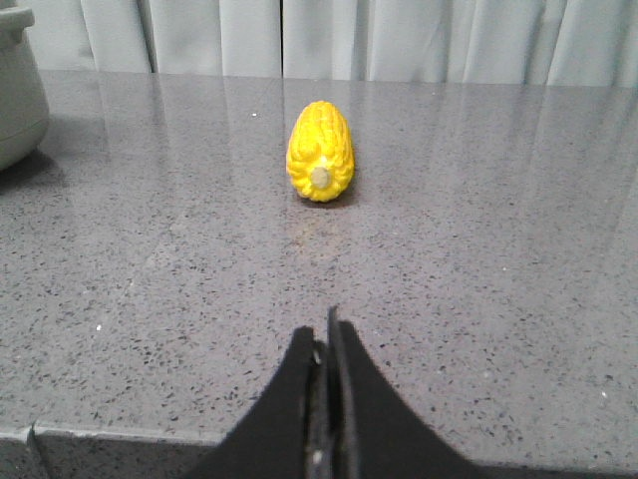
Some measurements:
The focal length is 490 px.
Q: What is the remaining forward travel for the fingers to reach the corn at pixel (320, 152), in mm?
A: 236 millimetres
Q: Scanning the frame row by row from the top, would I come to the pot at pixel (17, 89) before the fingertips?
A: Yes
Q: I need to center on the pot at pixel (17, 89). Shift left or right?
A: Left
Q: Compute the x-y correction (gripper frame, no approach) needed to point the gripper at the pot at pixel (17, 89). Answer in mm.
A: Left 225 millimetres, up 38 millimetres
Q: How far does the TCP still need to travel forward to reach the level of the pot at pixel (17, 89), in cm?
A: 27.7 centimetres
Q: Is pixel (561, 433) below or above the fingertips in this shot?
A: Below
